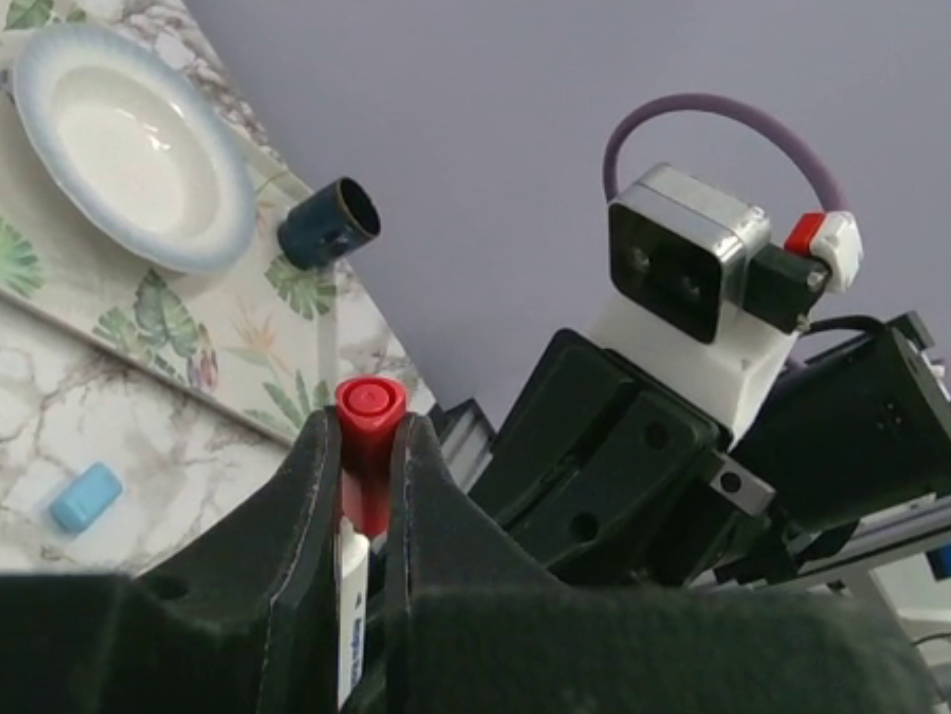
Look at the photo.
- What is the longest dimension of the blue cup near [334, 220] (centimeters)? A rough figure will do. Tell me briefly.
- About 10 centimeters, I think.
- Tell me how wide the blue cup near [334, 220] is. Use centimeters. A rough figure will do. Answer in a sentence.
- That'd be about 6 centimeters.
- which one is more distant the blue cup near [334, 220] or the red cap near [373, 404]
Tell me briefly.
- the blue cup
